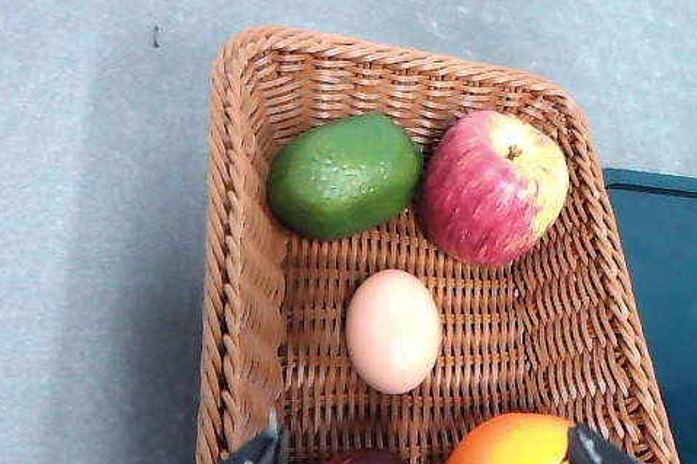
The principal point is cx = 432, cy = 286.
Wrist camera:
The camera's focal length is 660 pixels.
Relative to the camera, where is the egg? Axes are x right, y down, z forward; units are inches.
(-0.7, 0.5, 11.6)
